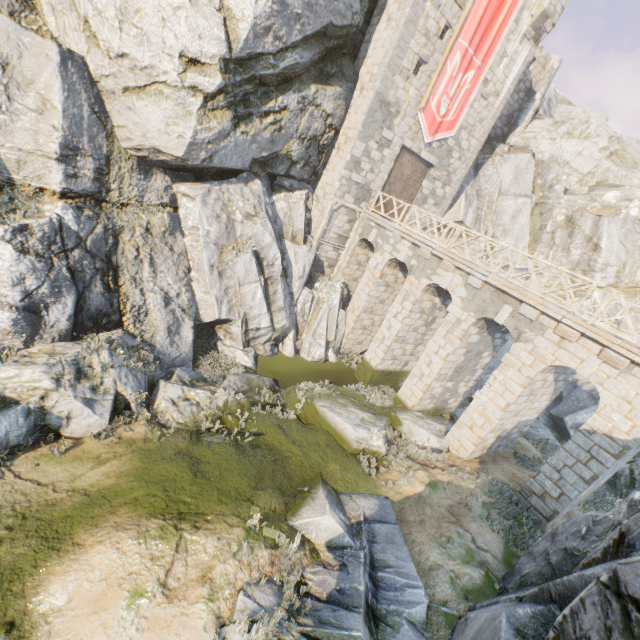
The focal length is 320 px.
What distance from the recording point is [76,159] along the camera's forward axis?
11.2 m

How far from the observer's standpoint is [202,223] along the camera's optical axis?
1411 cm

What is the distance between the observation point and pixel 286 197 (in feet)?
58.6

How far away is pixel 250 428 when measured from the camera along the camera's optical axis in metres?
11.2

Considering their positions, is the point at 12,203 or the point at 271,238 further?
the point at 271,238

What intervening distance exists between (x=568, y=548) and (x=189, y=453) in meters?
9.72

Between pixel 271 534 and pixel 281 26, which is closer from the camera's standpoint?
pixel 271 534

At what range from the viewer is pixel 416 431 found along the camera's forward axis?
13586mm

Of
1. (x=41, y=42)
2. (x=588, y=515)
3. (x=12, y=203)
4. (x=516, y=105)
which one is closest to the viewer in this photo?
(x=588, y=515)

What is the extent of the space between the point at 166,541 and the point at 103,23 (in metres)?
16.4

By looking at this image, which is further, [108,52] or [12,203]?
[108,52]

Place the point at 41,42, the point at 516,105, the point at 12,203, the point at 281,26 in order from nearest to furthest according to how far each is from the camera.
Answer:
the point at 12,203
the point at 41,42
the point at 281,26
the point at 516,105

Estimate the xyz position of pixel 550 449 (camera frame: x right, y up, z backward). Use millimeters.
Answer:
(11964, -6722, -16609)

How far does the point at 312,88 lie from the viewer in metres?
15.4

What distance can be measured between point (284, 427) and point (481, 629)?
7.38 m

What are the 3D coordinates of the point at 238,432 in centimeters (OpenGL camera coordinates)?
(-277, -382, -1087)

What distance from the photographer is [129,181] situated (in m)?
12.8

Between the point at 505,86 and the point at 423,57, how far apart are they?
6.77 m

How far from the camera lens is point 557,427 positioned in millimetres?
20312

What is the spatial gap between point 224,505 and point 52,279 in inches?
348

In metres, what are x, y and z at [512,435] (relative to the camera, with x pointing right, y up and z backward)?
(8.50, -5.10, -14.12)

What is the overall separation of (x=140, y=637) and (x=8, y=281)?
9778 millimetres

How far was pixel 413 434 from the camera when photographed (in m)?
13.6
